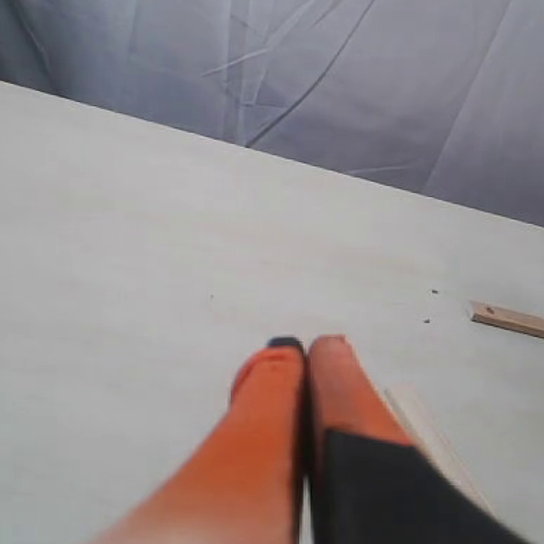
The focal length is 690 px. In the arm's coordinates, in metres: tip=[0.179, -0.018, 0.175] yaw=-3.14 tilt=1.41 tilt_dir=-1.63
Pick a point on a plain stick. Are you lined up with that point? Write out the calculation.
Plain stick: at (438, 444)
Where the gripper would land if lowered straight down: below the picture
Offset right in the picture: about 0.161 m
Offset up in the picture: about 0.199 m
Picture right, in the arm's axes = (cos(yaw), sin(yaw)) = (cos(-3.14), sin(-3.14)) = (-1.000, -0.002)
Picture up, in the arm's axes = (-sin(yaw), cos(yaw)) = (0.002, -1.000)
Move = offset right * picture right + offset up * picture up = 0.161 * (-1.000, -0.002) + 0.199 * (0.002, -1.000) = (-0.161, -0.199) m
Goal = tip + move = (0.179, -0.018) + (-0.161, -0.199) = (0.018, -0.217) m
Distance to move = sqrt((-0.161)^2 + (-0.199)^2) = 0.256 m
Lined up (within 0.02 m)? 0.256 >= 0.02, so no
